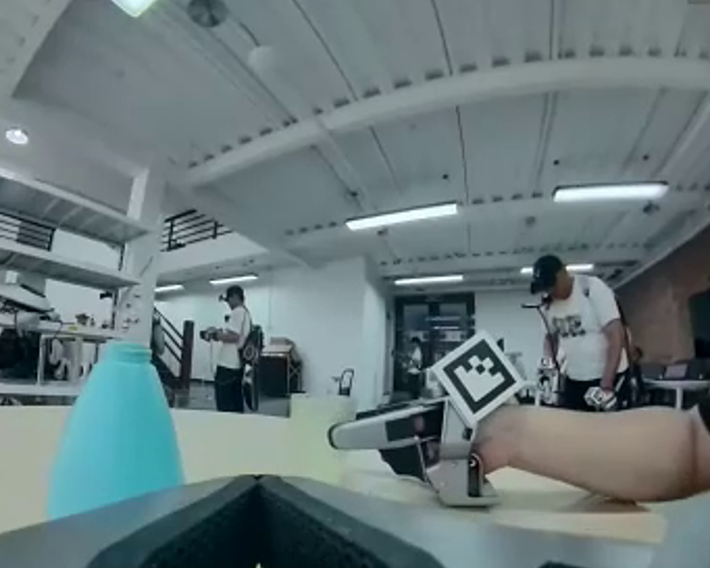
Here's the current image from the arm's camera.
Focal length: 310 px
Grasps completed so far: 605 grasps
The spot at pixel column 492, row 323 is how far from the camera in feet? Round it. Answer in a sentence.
The spot at pixel column 492, row 323 appears at a camera distance of 19 feet.
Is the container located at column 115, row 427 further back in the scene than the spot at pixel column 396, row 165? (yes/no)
no
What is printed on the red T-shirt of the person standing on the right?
The T-shirt is white, not red.
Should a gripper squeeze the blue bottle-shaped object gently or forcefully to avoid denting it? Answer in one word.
Gently
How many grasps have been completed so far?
So far, 605 grasps have been completed.
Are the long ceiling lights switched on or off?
The long ceiling lights are switched on.
